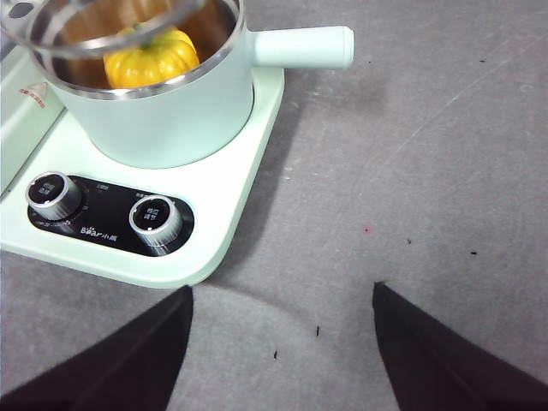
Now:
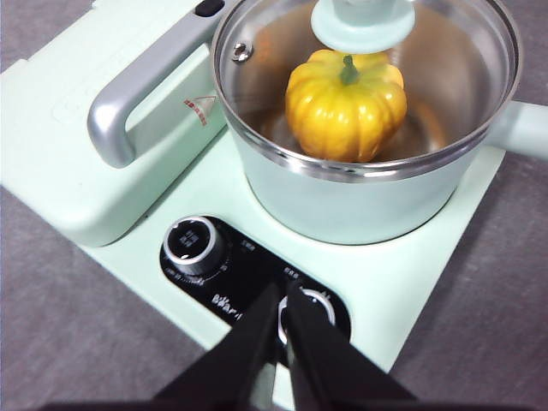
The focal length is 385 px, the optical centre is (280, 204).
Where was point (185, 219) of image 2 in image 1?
[40, 176]
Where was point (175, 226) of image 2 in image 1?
[33, 183]
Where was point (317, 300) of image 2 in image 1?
[159, 199]
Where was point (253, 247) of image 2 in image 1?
[106, 187]
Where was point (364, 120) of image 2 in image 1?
[165, 68]
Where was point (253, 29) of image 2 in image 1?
[60, 20]
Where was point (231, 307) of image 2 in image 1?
[97, 232]
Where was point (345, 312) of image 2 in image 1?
[187, 207]
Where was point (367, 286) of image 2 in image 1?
[201, 187]
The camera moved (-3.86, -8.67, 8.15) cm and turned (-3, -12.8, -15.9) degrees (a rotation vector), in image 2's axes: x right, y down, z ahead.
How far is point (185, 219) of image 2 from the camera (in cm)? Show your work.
Match in image 1: (40, 176)
Lens distortion: small
Corrected for the turn = (40, 176) rotated by (3, 12.8, 15.9) degrees = (161, 112)
Shift in y = 112 - 219 = -107 px
Pixels from centre = 112 - 204 = -92 px
Depth = (focal length * move down - pixels from centre * move ahead) / shift = (385 * (-8.67) - (-92) * 8.15) / (-107) = (-3337.95 - (-749.8)) / (-107) = -2588.15 / (-107) = 24.2 cm
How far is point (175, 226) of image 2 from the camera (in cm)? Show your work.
Match in image 1: (33, 183)
Lens distortion: small
Corrected for the turn = (33, 183) rotated by (3, 12.8, 15.9) degrees = (154, 117)
Shift in y = 117 - 226 = -109 px
Pixels from centre = 117 - 204 = -87 px
Depth = (focal length * move down - pixels from centre * move ahead) / shift = (385 * (-8.67) - (-87) * 8.15) / (-109) = (-3337.95 - (-709.05)) / (-109) = -2628.9 / (-109) = 24.1 cm
